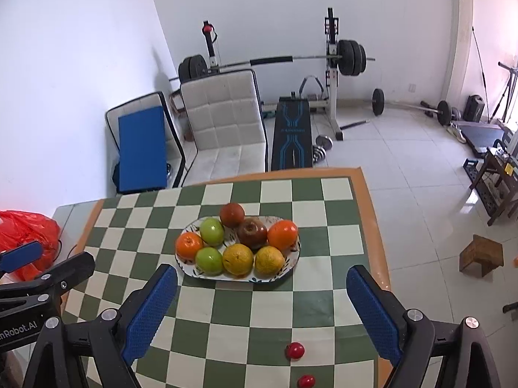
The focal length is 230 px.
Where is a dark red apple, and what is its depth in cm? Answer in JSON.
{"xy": [232, 213], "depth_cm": 46.0}
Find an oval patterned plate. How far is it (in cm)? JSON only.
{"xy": [189, 269], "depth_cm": 45.2}
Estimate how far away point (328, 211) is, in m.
0.514
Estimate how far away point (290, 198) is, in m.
0.555
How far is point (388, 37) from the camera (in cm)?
145.5
